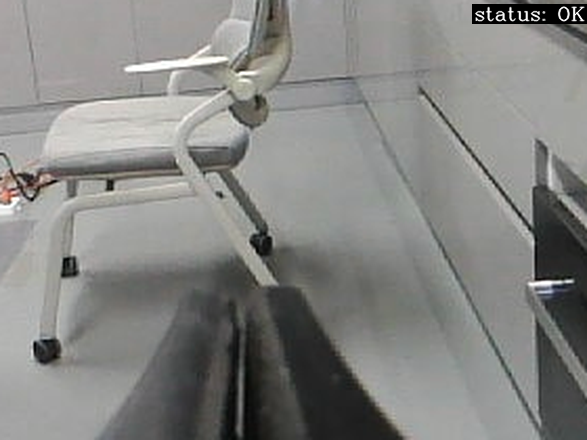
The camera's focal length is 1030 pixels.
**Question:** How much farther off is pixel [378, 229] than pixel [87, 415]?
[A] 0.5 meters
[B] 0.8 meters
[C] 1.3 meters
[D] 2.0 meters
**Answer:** [B]

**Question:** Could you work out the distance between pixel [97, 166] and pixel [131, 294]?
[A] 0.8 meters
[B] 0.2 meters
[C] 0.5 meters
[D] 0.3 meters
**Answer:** [C]

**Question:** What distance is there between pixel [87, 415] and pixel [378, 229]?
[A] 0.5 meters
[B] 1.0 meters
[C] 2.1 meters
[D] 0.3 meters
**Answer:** [B]

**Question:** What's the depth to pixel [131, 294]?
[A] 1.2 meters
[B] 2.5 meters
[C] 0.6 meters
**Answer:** [B]

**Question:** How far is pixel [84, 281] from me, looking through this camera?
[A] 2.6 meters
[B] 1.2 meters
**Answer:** [A]

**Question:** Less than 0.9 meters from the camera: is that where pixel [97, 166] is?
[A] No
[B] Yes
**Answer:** [A]

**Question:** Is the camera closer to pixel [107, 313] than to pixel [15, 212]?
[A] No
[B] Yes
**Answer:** [B]

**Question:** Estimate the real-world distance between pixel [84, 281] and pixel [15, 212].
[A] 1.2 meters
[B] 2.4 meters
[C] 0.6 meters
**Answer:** [C]

